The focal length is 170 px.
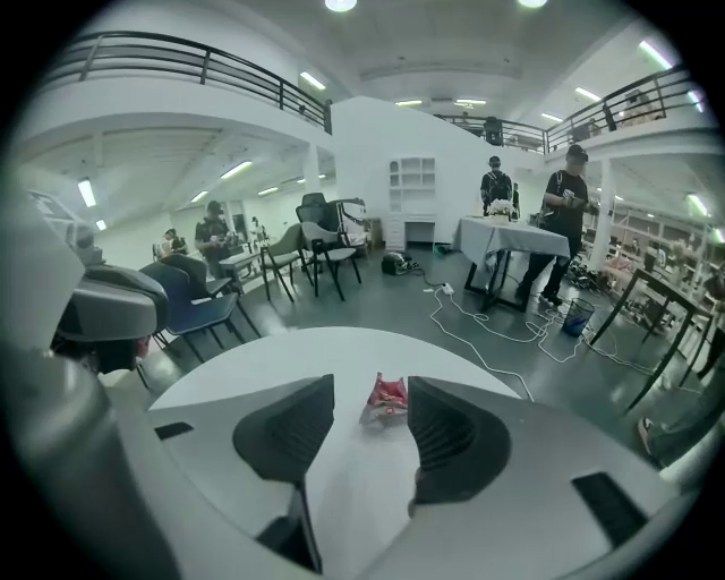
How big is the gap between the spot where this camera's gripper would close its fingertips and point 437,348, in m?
0.18

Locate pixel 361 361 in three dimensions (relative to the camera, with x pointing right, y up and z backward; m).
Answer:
(-0.005, -0.102, -0.239)

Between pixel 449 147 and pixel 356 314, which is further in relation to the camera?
pixel 449 147

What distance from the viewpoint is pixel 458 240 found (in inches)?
65.97

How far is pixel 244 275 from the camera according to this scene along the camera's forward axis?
2323mm

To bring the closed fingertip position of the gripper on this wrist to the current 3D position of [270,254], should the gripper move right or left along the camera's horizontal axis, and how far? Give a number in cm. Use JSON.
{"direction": "left", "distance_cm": 96.2}

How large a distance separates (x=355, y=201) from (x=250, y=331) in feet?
8.98

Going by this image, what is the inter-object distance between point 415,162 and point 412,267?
254.5 cm

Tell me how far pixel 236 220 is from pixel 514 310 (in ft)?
23.33

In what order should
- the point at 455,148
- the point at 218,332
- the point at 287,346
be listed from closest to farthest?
1. the point at 287,346
2. the point at 218,332
3. the point at 455,148

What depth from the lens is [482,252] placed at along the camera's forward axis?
114.5 centimetres

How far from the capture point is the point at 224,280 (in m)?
1.44

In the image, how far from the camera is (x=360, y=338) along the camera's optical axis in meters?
0.28

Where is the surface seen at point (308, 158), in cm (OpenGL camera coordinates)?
(-121.9, 289.8, -306.2)

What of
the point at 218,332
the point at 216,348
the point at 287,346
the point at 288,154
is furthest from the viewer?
the point at 288,154

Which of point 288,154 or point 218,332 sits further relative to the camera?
point 288,154

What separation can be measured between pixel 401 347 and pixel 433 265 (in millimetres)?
2688

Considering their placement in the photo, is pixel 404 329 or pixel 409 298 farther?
pixel 409 298

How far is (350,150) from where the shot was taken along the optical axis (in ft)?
11.31

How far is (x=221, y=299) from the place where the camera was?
1.03m

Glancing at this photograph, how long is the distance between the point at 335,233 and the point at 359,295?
0.80m

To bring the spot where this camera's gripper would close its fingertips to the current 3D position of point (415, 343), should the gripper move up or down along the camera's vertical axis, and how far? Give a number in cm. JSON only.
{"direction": "down", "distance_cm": 2.6}

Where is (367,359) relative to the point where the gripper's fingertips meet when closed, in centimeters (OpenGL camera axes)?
(1.1, -4.6, -13.5)

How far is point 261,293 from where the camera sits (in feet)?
6.96

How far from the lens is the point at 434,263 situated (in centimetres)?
275.8

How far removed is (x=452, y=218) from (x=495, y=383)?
4.20 meters

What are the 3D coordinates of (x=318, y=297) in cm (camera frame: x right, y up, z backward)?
(-53.2, -6.3, -193.7)
